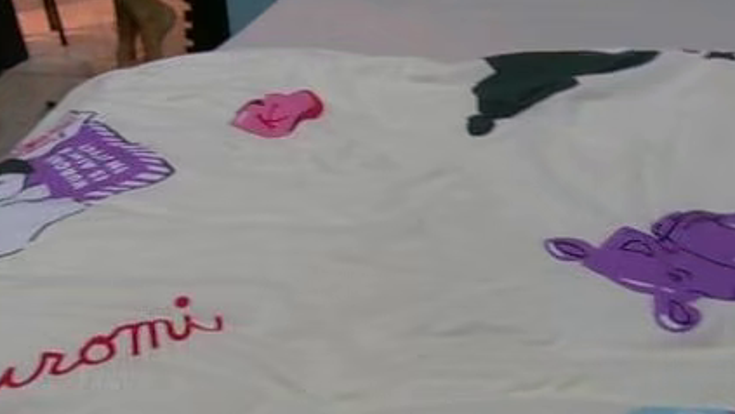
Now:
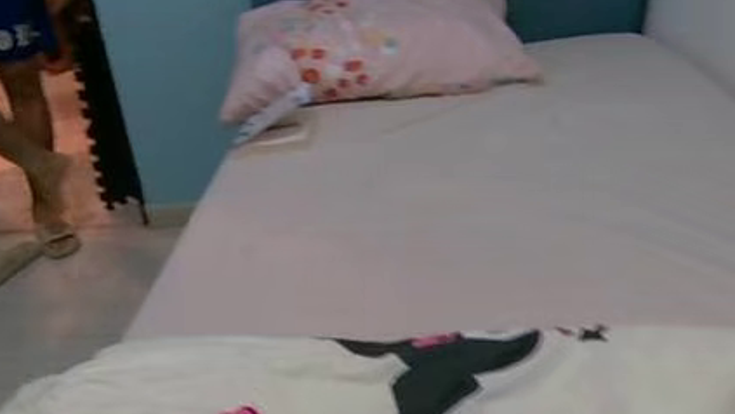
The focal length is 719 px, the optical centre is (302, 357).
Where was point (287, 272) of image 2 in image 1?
[370, 37]
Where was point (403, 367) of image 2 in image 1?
[489, 72]
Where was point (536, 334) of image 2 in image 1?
[654, 53]
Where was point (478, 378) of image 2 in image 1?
[578, 78]
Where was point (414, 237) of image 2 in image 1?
[517, 18]
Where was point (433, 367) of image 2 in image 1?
[524, 70]
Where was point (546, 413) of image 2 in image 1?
[655, 108]
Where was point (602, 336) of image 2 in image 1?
[733, 57]
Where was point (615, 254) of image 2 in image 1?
out of view
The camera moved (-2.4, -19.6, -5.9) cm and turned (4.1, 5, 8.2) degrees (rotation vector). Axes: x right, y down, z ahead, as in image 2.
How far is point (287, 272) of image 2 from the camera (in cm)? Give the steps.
Same point in image 1: (370, 37)
Lens distortion: small
Corrected for the turn = (370, 37) rotated by (-4.1, -5, -8.2) degrees = (265, 95)
Disparity in y = 95 − 272 = -177 px
Pixels from centre = 95 − 357 = -262 px
Depth = (focal length × move down − pixels from centre × move ahead) ÷ disparity = (719 × (-19.6) − (-262) × (-5.9)) ÷ (-177) = (-14092.4 − 1545.8) ÷ (-177) = -15638.2 ÷ (-177) = 88.4 cm
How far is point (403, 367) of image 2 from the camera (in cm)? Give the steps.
Same point in image 1: (489, 72)
Lens distortion: small
Corrected for the turn = (489, 72) rotated by (-4.1, -5, -8.2) degrees = (383, 116)
Disparity in y = 116 − 367 = -251 px
Pixels from centre = 116 − 357 = -241 px
Depth = (focal length × move down − pixels from centre × move ahead) ÷ disparity = (719 × (-19.6) − (-241) × (-5.9)) ÷ (-251) = (-14092.4 − 1421.9) ÷ (-251) = -15514.3 ÷ (-251) = 61.8 cm
